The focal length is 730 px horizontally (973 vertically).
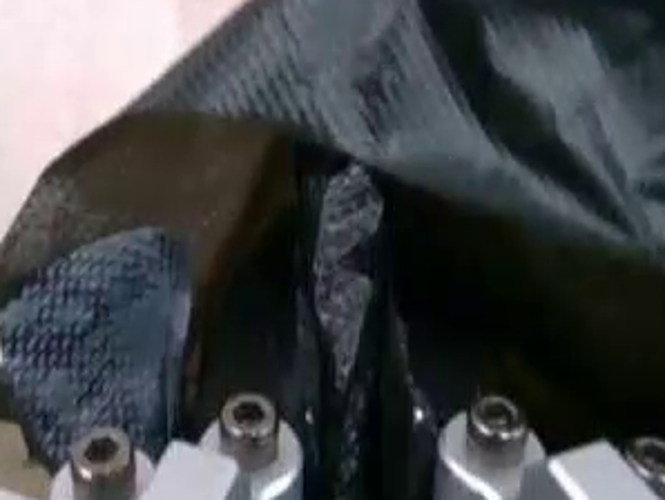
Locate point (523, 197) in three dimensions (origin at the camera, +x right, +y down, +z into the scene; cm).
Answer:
(2.8, -0.6, 10.8)

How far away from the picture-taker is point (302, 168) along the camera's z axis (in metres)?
0.11

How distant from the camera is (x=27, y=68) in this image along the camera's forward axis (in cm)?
44.2

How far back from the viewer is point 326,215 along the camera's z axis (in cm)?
10.6

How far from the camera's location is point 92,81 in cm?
45.5

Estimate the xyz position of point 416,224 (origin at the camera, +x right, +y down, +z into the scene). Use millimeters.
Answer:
(12, -3, 108)

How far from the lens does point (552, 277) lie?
108mm

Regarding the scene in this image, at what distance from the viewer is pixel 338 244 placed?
4.15 inches

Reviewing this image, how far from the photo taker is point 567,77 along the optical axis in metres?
0.12

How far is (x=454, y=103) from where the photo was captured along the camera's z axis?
0.366 feet

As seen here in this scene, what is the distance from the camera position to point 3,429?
0.61m

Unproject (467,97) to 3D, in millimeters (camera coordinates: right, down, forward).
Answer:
(21, -18, 113)
